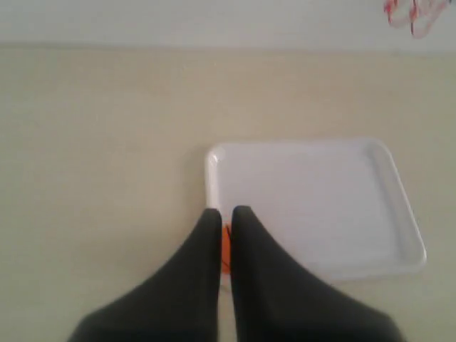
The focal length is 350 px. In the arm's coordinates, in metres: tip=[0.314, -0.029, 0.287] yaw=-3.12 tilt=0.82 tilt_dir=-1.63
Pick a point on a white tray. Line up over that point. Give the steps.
White tray: at (313, 206)
Spot straight below the gripper: (205, 306)
Offset right in the picture ≈ 0.141 m
Offset up in the picture ≈ 0.122 m
Picture right, in the arm's axes = (cos(yaw), sin(yaw)) = (cos(-3.12), sin(-3.12)) = (-1.000, -0.022)
Picture up, in the arm's axes = (-sin(yaw), cos(yaw)) = (0.022, -1.000)
Move = offset right * picture right + offset up * picture up = 0.141 * (-1.000, -0.022) + 0.122 * (0.022, -1.000) = (-0.138, -0.125) m
New position = tip + move = (0.314, -0.029) + (-0.138, -0.125) = (0.176, -0.154) m
Length of the move = sqrt((-0.138)^2 + (-0.125)^2) = 0.186 m
Lined up before moving (within 0.02 m)? 0.186 >= 0.02, so no
